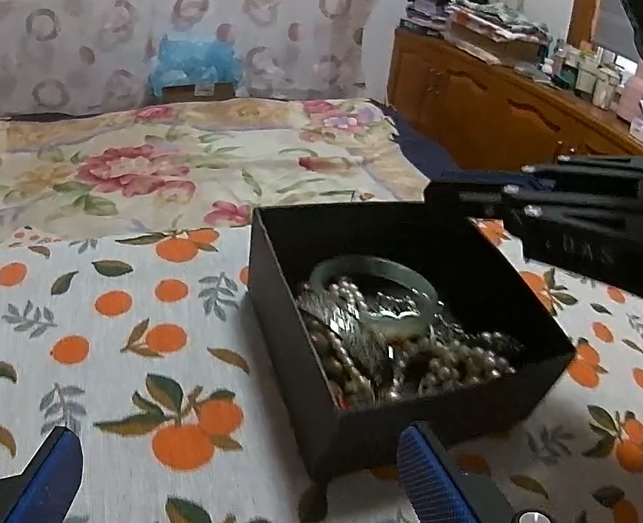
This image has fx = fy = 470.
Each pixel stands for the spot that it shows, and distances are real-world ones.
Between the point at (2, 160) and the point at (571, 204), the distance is 1207 mm.
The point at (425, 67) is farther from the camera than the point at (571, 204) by 1842 mm.
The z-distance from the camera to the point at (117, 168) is 979 mm.
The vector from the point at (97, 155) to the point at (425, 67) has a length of 1560 mm.
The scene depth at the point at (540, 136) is 1465 mm.
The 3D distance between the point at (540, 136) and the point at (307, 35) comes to 1114 mm.
